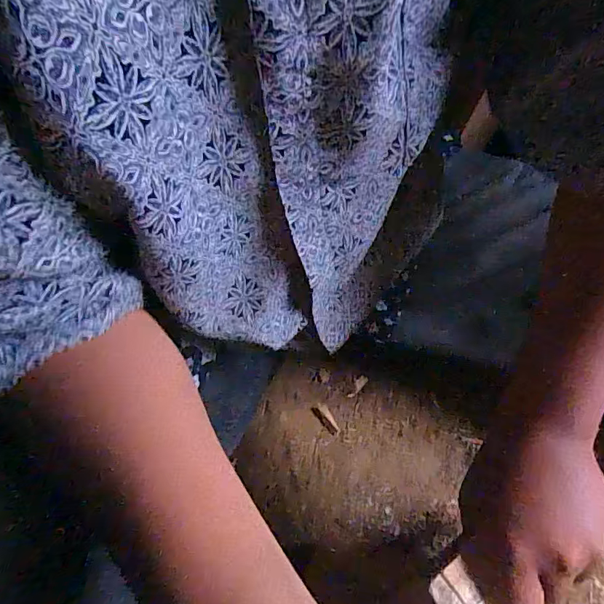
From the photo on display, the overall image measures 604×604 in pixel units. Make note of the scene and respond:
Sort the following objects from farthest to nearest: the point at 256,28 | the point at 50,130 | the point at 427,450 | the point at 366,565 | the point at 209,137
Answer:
the point at 427,450 > the point at 366,565 > the point at 209,137 > the point at 256,28 > the point at 50,130

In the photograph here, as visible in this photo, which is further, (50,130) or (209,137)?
(209,137)

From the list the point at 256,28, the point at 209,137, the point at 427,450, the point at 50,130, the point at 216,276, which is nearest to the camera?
the point at 50,130

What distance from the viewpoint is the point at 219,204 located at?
263 millimetres

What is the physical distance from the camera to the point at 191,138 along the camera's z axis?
224 mm

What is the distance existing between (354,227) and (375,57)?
0.388 feet

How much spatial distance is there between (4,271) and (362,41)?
0.634 feet

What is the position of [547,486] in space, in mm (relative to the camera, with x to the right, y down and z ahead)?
(157, 118, 275)

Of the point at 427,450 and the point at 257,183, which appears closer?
the point at 257,183

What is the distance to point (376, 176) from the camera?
29.4 centimetres

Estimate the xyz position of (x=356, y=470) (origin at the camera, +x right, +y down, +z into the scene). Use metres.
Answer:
(0.061, 0.185, 0.478)

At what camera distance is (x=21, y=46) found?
15.1 centimetres

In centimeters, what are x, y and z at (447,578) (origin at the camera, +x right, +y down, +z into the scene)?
(9.2, 17.4, 27.2)

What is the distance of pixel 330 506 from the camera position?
453 millimetres

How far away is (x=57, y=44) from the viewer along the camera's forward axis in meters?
0.155

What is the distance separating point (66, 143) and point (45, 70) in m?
0.027

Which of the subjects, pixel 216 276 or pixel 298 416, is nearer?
pixel 216 276

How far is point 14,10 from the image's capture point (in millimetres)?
144

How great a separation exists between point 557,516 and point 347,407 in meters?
0.279

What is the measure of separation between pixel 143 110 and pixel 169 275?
3.84 inches

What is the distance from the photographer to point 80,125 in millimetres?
174

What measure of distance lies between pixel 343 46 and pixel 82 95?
0.386ft

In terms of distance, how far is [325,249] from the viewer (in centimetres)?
31.3
